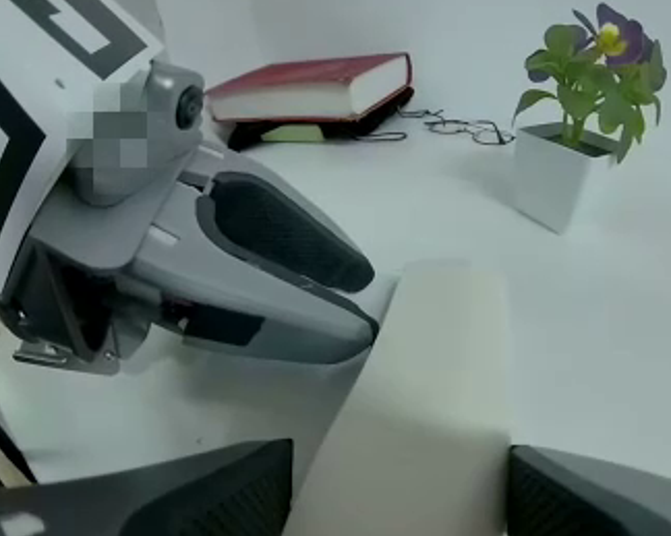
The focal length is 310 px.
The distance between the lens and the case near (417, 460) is 7.5 cm.
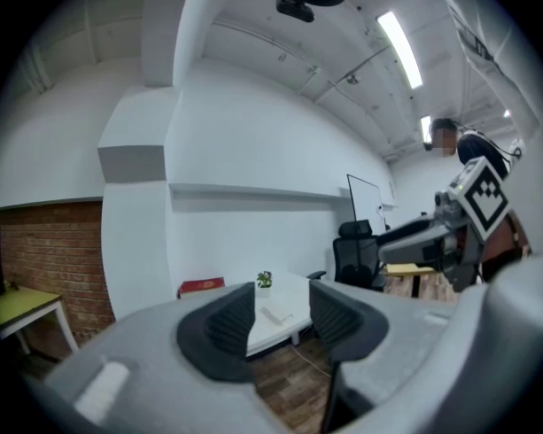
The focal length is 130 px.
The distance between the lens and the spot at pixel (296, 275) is 103.5 cm.
